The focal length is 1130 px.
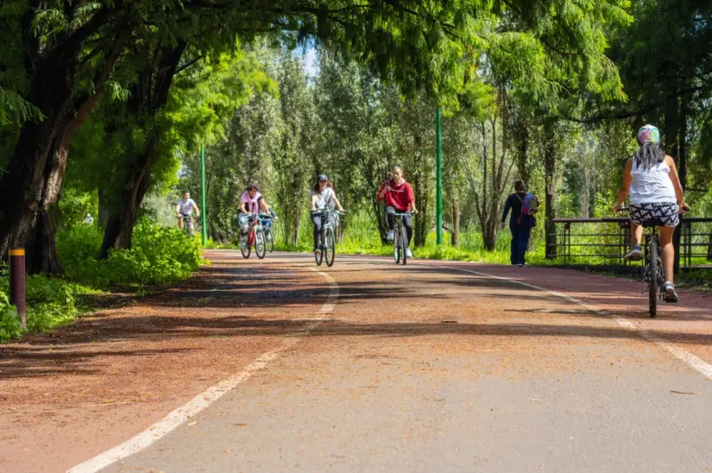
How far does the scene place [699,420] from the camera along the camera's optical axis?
635 cm

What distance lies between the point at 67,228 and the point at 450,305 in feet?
40.9

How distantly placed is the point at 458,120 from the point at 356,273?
24034mm

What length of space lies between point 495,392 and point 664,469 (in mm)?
2130

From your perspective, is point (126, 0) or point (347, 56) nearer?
point (126, 0)

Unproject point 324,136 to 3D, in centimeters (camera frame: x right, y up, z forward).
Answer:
(-147, 457, 5166)

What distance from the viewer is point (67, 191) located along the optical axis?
2689 cm

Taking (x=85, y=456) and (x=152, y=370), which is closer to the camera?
(x=85, y=456)

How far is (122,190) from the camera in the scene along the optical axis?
22453mm

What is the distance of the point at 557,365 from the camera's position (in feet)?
27.7

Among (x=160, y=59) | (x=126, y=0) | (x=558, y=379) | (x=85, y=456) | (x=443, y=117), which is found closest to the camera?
(x=85, y=456)

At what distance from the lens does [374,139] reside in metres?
47.9

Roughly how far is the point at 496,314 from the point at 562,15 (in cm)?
451

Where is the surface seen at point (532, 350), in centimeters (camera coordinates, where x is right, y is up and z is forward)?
(146, -94, 929)

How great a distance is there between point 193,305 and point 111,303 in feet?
5.11

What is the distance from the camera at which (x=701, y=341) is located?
10070 mm

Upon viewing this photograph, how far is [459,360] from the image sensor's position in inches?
344

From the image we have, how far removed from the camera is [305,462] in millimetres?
5402

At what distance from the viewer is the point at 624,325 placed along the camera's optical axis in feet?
37.3

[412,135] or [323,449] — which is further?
[412,135]

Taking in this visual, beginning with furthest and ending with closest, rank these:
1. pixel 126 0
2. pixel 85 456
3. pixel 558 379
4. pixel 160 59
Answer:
pixel 160 59 → pixel 126 0 → pixel 558 379 → pixel 85 456

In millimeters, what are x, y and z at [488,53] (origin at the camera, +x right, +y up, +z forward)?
(2247, 3106, 19156)

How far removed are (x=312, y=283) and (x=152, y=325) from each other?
6.61 metres
